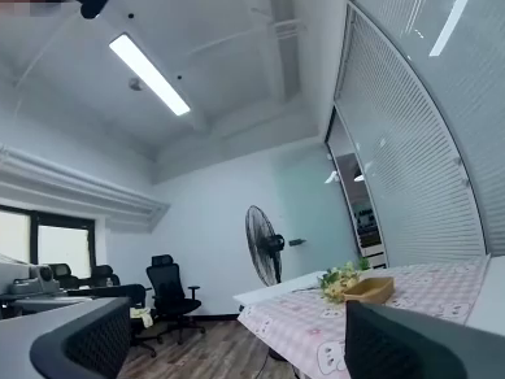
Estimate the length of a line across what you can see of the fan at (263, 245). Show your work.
Physical size: about 33.7 cm
Edge pixels: (248, 247), (284, 243)
Apparent size = sqrt((284 - 248)^2 + (247 - 243)^2) = 36 px
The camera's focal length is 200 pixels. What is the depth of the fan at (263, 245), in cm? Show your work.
Depth = focal length * physical size / apparent size = 200 * 33.7 / 36 = 187.2 cm
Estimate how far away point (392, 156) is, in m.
1.135
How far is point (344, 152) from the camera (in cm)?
243.3
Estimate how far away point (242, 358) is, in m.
1.602
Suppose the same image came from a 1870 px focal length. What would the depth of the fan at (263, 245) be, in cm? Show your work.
Depth = focal length * physical size / apparent size = 1870 * 33.7 / 36 = 1750.5 cm
